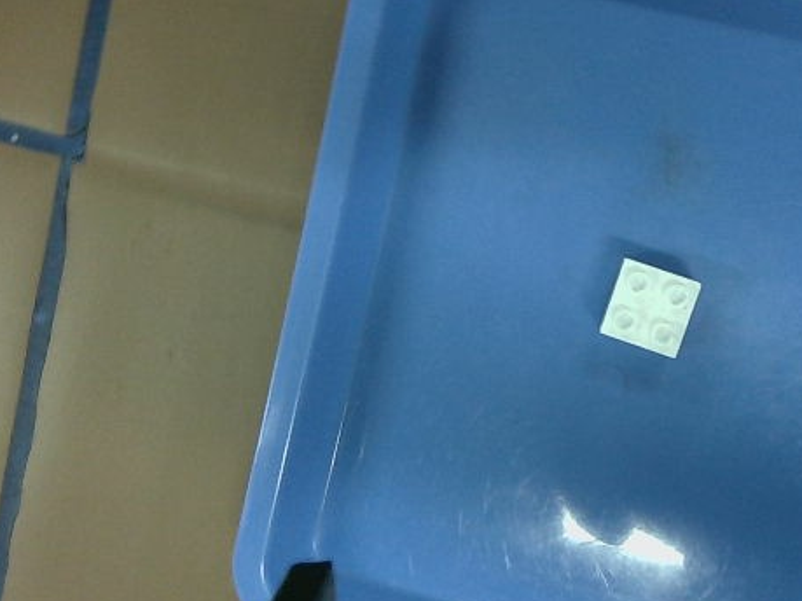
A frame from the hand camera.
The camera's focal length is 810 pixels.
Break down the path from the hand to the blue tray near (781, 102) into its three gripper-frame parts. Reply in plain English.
You'd move 91 millimetres to the right, 110 millimetres up and 184 millimetres forward.
